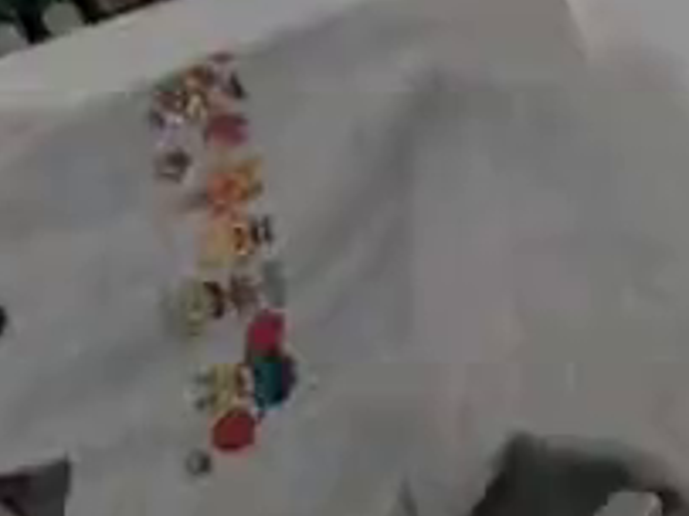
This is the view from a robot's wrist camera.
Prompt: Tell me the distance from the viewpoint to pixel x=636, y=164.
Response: About 34.5 cm.

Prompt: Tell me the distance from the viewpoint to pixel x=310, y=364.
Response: About 31.9 cm.

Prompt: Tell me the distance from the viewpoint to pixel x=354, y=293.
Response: About 33.4 cm.

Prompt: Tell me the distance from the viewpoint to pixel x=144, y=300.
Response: About 33.4 cm.

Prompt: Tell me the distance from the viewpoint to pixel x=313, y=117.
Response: About 36.0 cm.

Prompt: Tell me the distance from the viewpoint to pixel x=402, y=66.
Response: About 37.1 cm.

